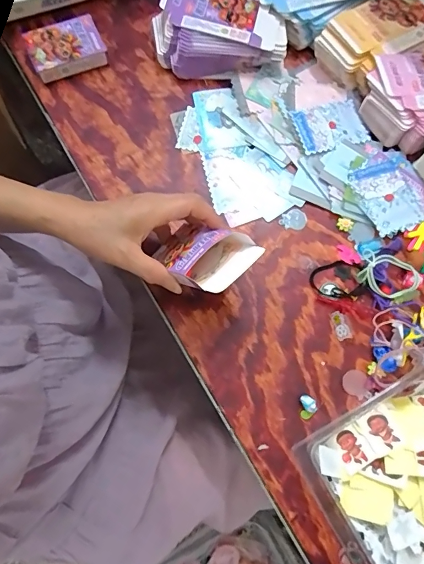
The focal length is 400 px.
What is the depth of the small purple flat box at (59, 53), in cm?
51.7
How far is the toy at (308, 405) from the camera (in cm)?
40.7
